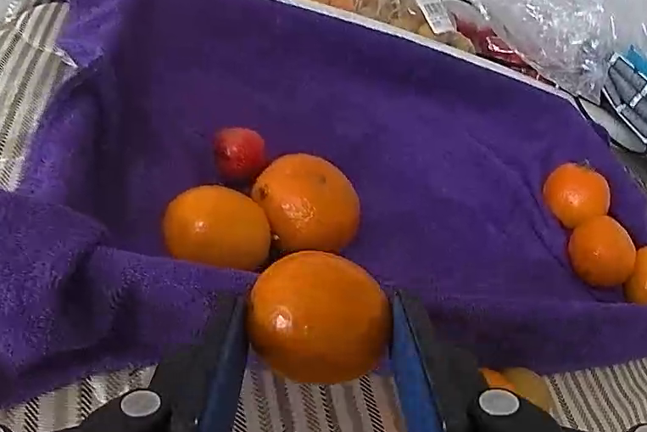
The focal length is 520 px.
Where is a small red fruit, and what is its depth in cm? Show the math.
Location: (238, 151)
Opposite edges: (237, 127), (243, 182)
Size in the image = sqrt((243 - 237)**2 + (182 - 127)**2) = 55 px
True size ~ 2.2 cm
Distance = focal length * true size / size in the image = 520 * 2.2 / 55 = 20.8 cm
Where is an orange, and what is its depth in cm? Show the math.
Location: (318, 319)
Opposite edges: (247, 317), (390, 317)
Size in the image = 390 - 247 = 143 px
True size ~ 3.2 cm
Distance = focal length * true size / size in the image = 520 * 3.2 / 143 = 11.6 cm
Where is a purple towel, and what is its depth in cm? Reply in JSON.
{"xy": [69, 285], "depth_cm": 11.6}
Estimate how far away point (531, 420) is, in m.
0.071
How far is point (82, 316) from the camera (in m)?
0.123
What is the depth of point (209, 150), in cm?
22.5
